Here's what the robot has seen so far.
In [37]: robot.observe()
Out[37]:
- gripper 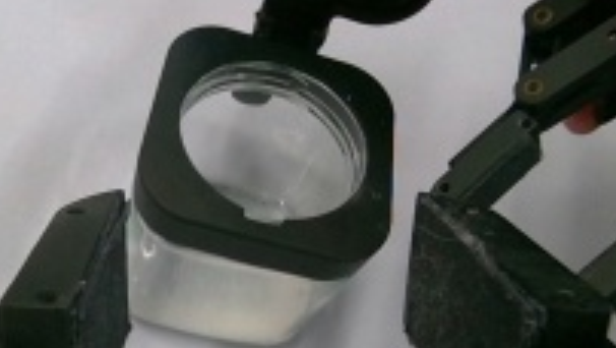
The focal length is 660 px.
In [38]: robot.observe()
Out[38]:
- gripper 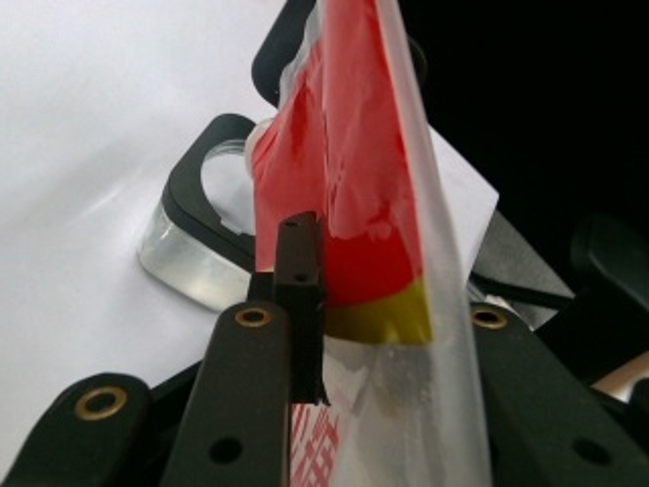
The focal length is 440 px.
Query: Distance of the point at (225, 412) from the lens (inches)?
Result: 2.2 inches
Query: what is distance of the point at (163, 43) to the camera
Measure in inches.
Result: 13.1 inches
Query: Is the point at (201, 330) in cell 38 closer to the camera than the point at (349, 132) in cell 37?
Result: nope
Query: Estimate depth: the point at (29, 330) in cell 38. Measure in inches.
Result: 8.3 inches
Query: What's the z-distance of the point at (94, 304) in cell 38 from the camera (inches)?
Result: 9.1 inches
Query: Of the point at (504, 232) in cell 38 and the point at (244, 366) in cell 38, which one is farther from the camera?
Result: the point at (504, 232) in cell 38
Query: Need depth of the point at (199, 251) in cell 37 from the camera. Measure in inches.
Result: 7.0 inches
